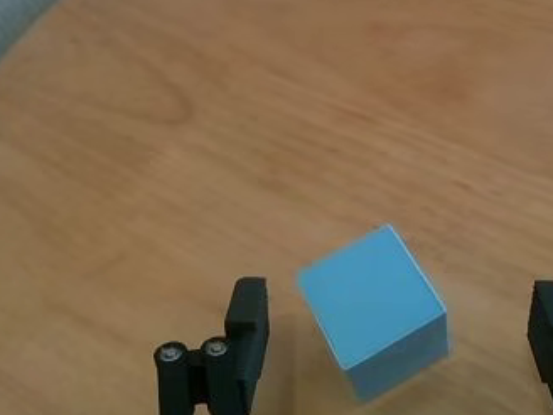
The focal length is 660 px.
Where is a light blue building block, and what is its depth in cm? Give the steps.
Location: (378, 311)
Opposite edges: (344, 248), (412, 374)
Size in the image = sqrt((412 - 344)**2 + (374 - 248)**2) = 143 px
Real size ~ 4.0 cm
Depth = focal length * real size / size in the image = 660 * 4.0 / 143 = 18.5 cm
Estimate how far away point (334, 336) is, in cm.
16.6
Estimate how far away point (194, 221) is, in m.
0.231
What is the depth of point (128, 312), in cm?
21.2
